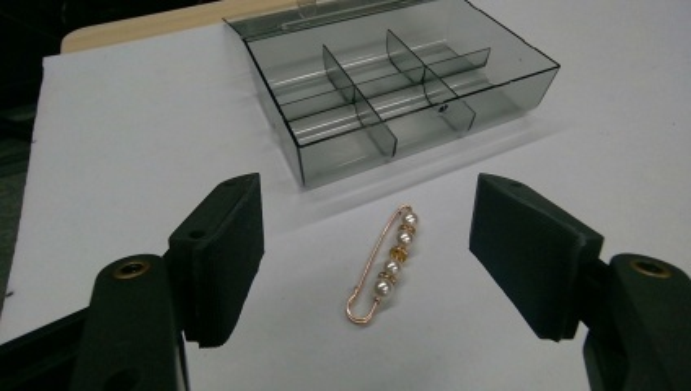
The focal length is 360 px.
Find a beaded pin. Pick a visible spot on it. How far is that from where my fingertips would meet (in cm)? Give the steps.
Where the fingertips would meet: pixel (377, 202), depth ≈ 11.2 cm
Beaded pin: pixel (391, 269), depth ≈ 18.6 cm
Forward = object depth − fingertip depth = 18.6 − 11.2 = 7.4 cm
Right of the fingertips ≈ 1.4 cm
Down from the fingertips ≈ 3.7 cm
Total distance = √(forward² + right² + down²) = √(7.4² + 1.4² + 3.7²) = 8.4 cm
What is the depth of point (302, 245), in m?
0.20
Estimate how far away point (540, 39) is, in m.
0.33
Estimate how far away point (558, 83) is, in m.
0.29
